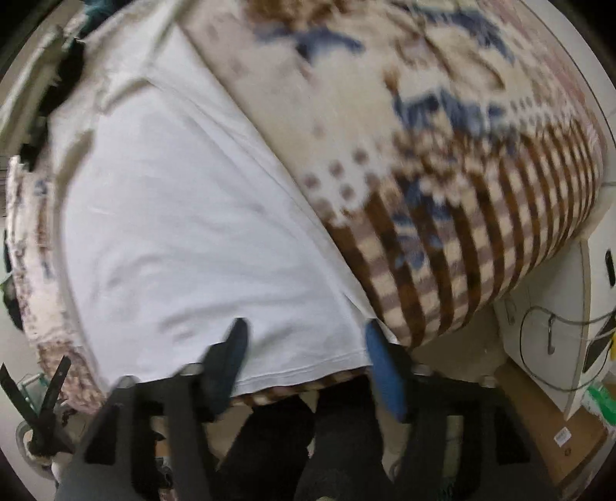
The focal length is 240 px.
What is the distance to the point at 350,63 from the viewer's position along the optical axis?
13.7cm

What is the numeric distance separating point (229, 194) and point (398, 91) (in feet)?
0.507

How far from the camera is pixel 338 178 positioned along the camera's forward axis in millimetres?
156

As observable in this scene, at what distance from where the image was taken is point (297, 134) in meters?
0.154

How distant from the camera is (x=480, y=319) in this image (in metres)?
0.682

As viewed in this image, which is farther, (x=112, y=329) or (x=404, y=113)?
(x=112, y=329)

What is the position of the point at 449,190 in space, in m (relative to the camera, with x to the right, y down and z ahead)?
(0.104, -0.054, 0.146)

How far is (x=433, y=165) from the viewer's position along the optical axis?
0.476 ft

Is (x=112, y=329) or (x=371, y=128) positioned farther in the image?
(x=112, y=329)

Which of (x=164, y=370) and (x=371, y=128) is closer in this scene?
(x=371, y=128)

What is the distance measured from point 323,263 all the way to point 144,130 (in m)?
0.214

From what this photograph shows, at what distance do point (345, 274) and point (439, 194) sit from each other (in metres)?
0.092

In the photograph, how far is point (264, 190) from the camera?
6.37 inches

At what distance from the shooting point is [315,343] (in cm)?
18.0

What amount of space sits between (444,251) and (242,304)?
0.161 metres

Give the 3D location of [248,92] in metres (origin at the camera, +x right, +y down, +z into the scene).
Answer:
(-0.048, -0.138, 0.152)

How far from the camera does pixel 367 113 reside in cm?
14.4

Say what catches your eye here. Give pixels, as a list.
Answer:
- cardboard box [554,431]
- white cabinet [554,308]
